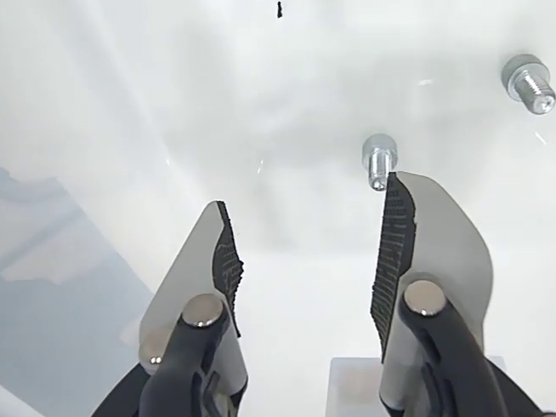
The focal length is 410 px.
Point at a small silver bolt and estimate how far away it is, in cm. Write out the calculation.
Location: (524, 77)
Opposite edges: (515, 100), (547, 68)
Size in pixels = √((547 − 515)² + (100 − 68)²) = 45 px
Physical size ≈ 1.3 cm
Distance = focal length × physical size / size in pixels = 410 × 1.3 / 45 = 11.8 cm
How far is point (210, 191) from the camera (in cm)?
16.9
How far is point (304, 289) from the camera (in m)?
0.21
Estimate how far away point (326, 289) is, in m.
0.21
